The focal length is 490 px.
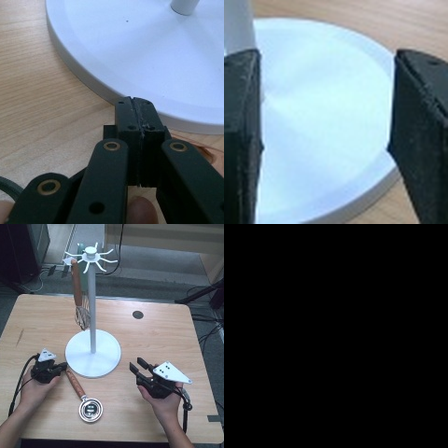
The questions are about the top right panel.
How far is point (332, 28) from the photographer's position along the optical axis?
1.216 ft

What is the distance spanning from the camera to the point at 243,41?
0.907 ft

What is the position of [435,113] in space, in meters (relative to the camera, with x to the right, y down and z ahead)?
(0.016, 0.000, 0.081)

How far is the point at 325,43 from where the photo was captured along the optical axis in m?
0.355

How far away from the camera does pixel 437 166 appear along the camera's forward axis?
0.080 meters

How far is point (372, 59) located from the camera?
33.7cm

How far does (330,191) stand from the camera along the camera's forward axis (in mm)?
248

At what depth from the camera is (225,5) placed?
262mm

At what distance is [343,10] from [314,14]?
0.085 ft

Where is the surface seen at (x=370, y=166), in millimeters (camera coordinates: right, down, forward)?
(18, 28, 260)

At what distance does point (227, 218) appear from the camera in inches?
3.03

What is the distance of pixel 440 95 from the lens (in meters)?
0.085

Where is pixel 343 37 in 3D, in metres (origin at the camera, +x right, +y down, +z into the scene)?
(0.005, -0.056, 0.360)
